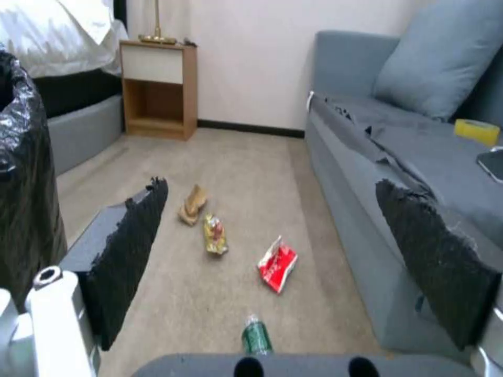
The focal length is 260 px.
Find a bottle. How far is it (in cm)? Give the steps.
Pixel: (255, 337)
Edge pixels: (242, 339), (268, 332)
Size in the image = √((268 - 242)² + (339 - 332)²) = 27 px
Physical size ≈ 5.6 cm
Depth = focal length × physical size / size in the image = 260 × 5.6 / 27 = 53.9 cm
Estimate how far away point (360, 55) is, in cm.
163.6
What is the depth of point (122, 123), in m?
1.664
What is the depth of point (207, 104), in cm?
194.0
